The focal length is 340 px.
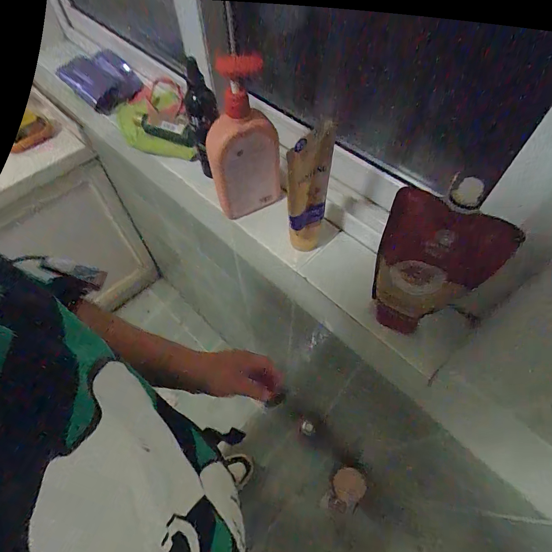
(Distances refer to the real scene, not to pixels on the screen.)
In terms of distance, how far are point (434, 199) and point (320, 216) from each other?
0.18 metres

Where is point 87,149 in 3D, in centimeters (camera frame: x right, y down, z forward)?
(-51.7, -34.7, 93.1)

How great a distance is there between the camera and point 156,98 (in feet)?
2.19

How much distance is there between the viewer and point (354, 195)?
546 millimetres

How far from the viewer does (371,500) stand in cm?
108.4

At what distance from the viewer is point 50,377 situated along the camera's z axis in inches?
8.20

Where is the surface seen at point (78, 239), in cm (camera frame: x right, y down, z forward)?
(-65.3, -12.0, 112.1)

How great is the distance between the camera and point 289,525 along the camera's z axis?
3.623ft

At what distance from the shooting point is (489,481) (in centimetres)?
97.2

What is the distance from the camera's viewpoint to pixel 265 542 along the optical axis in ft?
3.57

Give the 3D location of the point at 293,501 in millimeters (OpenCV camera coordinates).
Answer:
(59, 748, 1129)

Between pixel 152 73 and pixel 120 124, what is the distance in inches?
4.49

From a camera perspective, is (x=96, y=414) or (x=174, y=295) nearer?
(x=96, y=414)

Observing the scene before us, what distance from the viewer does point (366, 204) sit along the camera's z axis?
51.9 cm

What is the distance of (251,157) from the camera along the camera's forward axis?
47.9cm

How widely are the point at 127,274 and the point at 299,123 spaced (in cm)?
100.7

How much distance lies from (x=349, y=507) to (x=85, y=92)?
4.373ft

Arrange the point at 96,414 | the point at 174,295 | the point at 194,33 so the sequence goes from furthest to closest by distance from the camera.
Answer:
the point at 174,295 → the point at 194,33 → the point at 96,414

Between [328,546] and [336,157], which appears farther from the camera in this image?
[328,546]

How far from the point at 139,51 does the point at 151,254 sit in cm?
80.7

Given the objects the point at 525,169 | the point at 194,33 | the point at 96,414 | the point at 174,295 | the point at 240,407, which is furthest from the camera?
the point at 174,295

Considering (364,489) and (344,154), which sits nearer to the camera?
(344,154)

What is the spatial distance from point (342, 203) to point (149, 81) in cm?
46.1
